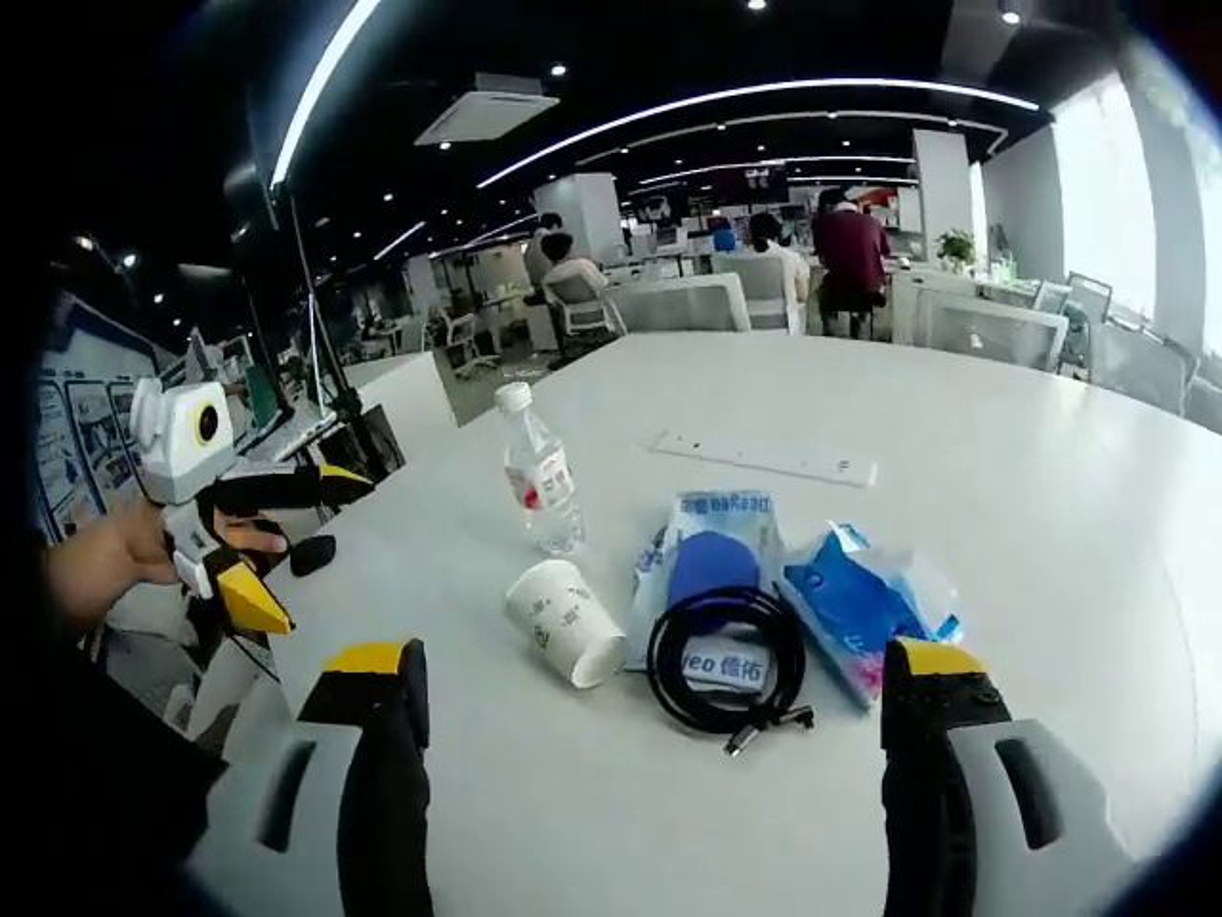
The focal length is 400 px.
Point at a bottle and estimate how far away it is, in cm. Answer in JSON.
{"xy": [537, 467], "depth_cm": 37.3}
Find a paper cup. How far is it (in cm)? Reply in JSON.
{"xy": [554, 606], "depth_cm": 29.2}
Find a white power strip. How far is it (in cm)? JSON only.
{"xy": [816, 463], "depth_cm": 51.3}
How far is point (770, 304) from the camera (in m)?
2.225
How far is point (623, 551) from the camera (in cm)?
43.5
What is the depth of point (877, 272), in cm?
231.0
